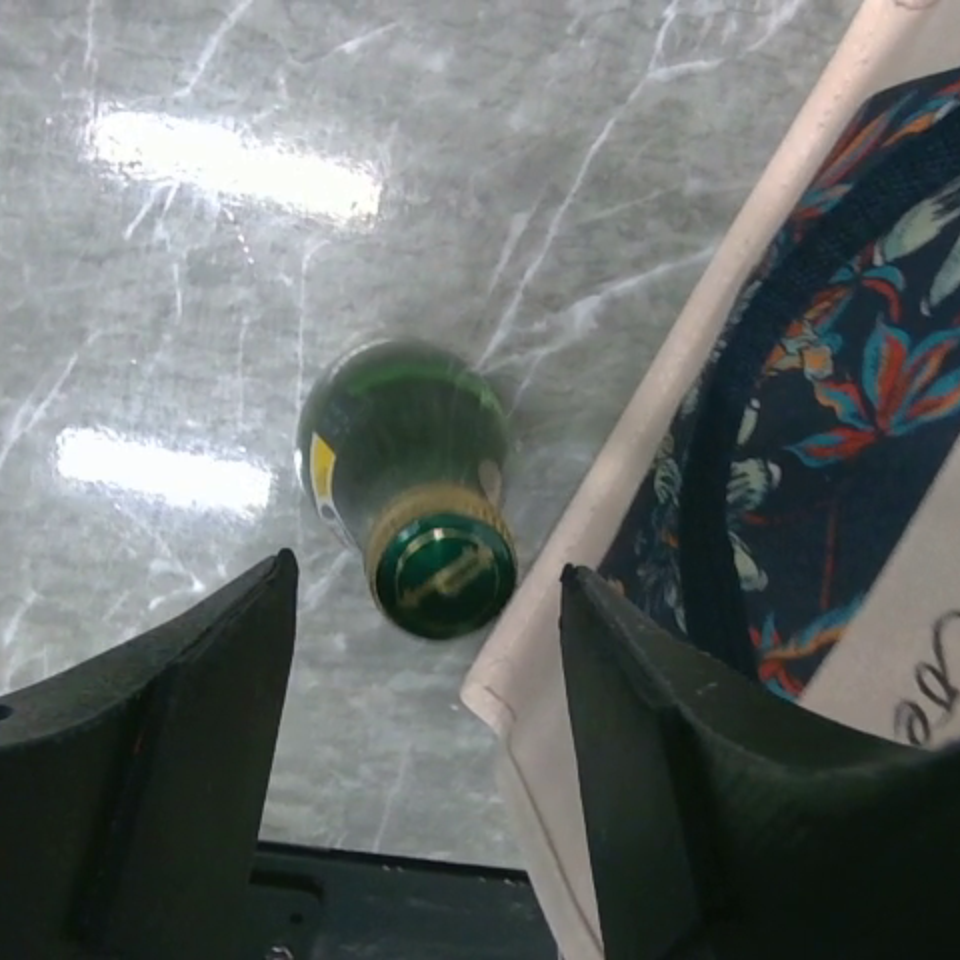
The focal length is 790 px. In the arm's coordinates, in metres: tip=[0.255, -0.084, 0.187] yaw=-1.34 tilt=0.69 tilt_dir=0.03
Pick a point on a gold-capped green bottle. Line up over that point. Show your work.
Gold-capped green bottle: at (403, 431)
Going straight down, the gripper lands at: (428, 577)
Error right in the image ≈ -0.001 m
Error up in the image ≈ 0.023 m
Image right, in the arm's axes = (cos(yaw), sin(yaw)) = (cos(-1.34), sin(-1.34)) = (0.229, -0.973)
Image up, in the arm's axes = (-sin(yaw), cos(yaw)) = (0.973, 0.229)
Move = error right * image right + error up * image up = -0.001 * (0.229, -0.973) + 0.023 * (0.973, 0.229) = (0.022, 0.006) m
Goal = tip + move = (0.255, -0.084) + (0.022, 0.006) = (0.277, -0.078) m
Distance to move = sqrt(0.022^2 + 0.006^2) = 0.023 m
Lined up before moving (within 0.02 m)? 0.023 >= 0.02, so no
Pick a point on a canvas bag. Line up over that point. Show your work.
Canvas bag: at (895, 41)
Going straight down, the gripper lands at: (428, 577)
Error right in the image ≈ 0.195 m
Error up in the image ≈ 0.154 m
Image right, in the arm's axes = (cos(yaw), sin(yaw)) = (cos(-1.34), sin(-1.34)) = (0.229, -0.973)
Image up, in the arm's axes = (-sin(yaw), cos(yaw)) = (0.973, 0.229)
Move = error right * image right + error up * image up = 0.195 * (0.229, -0.973) + 0.154 * (0.973, 0.229) = (0.194, -0.154) m
Goal = tip + move = (0.255, -0.084) + (0.194, -0.154) = (0.449, -0.238) m
Distance to move = sqrt(0.194^2 + (-0.154)^2) = 0.248 m
Lined up before moving (within 0.02 m)? 0.248 >= 0.02, so no
